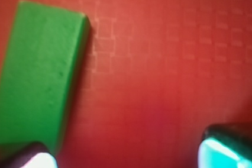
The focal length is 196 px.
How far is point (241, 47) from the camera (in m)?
0.095
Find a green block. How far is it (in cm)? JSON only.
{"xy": [40, 82], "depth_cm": 7.5}
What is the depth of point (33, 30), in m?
0.075
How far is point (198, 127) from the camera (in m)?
0.093
